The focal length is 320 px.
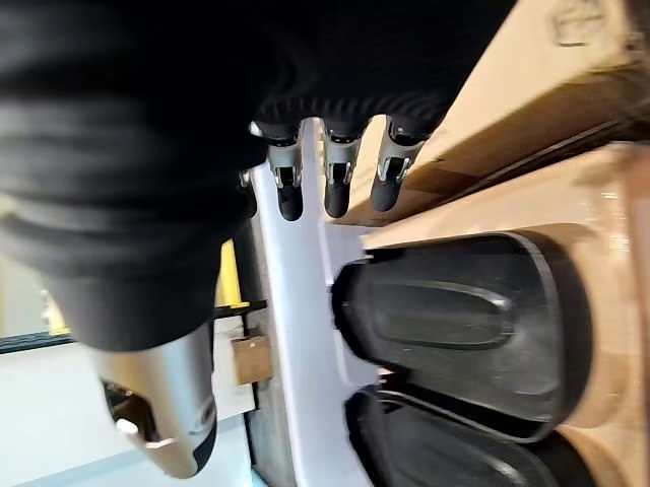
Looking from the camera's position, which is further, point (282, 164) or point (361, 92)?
point (282, 164)

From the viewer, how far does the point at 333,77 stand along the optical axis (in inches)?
2.66

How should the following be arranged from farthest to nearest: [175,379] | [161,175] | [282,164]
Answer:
[282,164]
[175,379]
[161,175]

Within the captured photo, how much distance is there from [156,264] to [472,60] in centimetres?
7.9

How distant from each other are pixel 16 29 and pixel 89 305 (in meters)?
0.046

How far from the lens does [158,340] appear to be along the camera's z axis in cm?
7.4

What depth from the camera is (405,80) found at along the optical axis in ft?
0.233

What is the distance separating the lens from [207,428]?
10.9 centimetres

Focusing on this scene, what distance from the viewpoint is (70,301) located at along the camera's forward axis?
0.064 metres

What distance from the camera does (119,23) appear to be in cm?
4.1

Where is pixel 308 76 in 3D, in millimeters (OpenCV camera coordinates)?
(0, -36, 64)

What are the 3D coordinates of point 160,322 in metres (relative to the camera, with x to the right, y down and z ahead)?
(-0.033, 0.014, 0.072)

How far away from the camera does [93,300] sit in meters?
0.064

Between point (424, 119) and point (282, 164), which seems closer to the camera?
point (424, 119)

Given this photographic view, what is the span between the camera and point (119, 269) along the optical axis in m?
0.061

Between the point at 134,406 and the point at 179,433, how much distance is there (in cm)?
1.8

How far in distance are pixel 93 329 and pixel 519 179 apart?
33.4 centimetres

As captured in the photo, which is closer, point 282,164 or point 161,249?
point 161,249

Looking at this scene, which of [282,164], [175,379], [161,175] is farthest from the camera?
[282,164]

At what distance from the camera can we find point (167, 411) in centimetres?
8.7

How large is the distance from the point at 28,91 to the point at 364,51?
5.5cm

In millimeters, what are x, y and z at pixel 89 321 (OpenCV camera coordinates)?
(-46, 13, 67)
